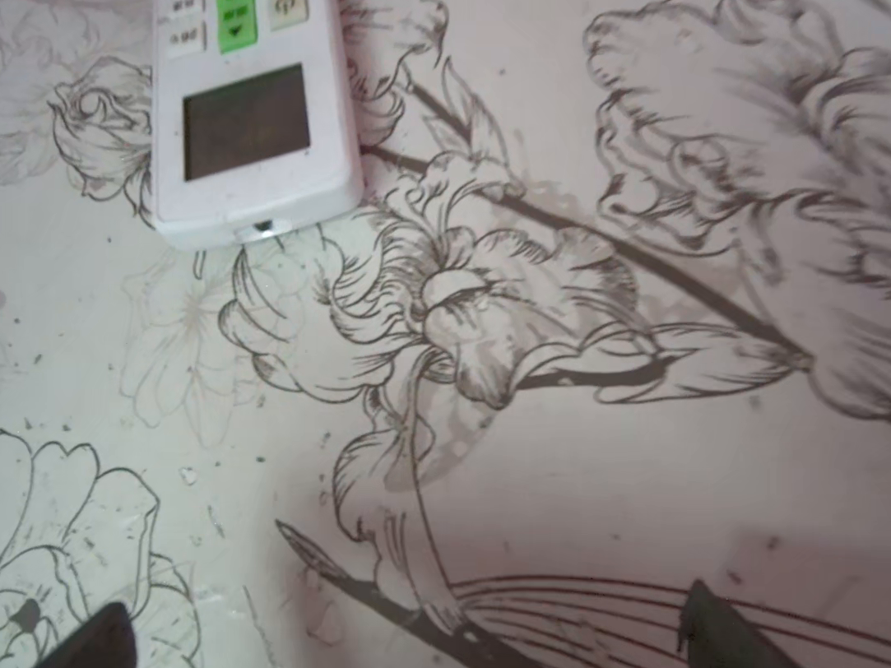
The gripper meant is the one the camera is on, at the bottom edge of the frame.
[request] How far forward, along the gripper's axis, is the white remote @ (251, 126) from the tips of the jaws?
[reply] 3.6 inches along the approach axis.
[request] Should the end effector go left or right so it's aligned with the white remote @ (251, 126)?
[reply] I'd say left.
